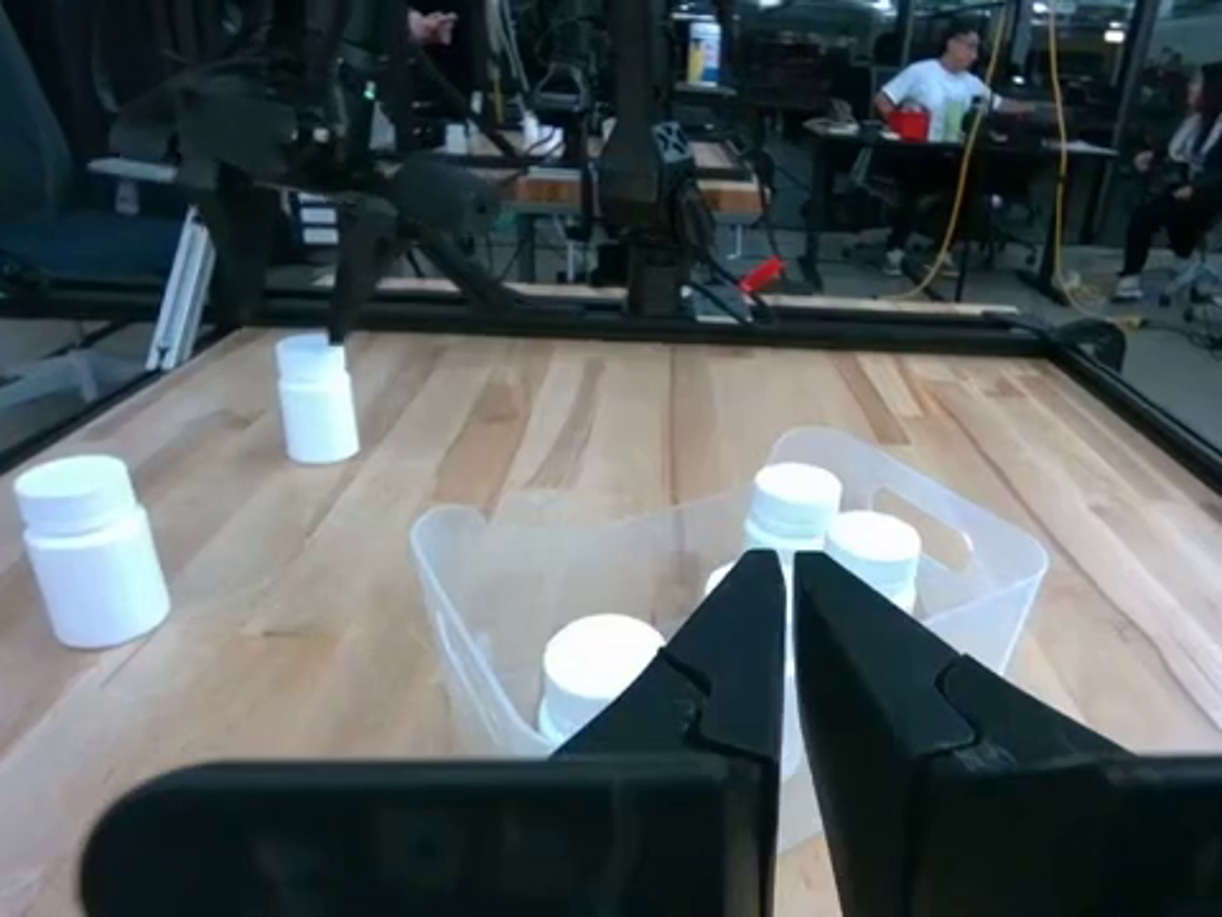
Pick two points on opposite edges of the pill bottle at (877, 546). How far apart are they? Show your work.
Physical size ≈ 3.5 cm
Opposite edges: (837, 518), (914, 573)
Apparent size = √((914 − 837)² + (573 − 518)²) = 95 px
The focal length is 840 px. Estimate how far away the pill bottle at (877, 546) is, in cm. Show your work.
Distance = focal length × physical size / apparent size = 840 × 3.5 / 95 = 30.9 cm
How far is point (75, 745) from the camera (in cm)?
29.4
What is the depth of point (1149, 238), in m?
4.140
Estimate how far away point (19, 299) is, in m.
0.717
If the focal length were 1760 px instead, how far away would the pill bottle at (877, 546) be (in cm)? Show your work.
Distance = focal length × physical size / apparent size = 1760 × 3.5 / 95 = 64.8 cm
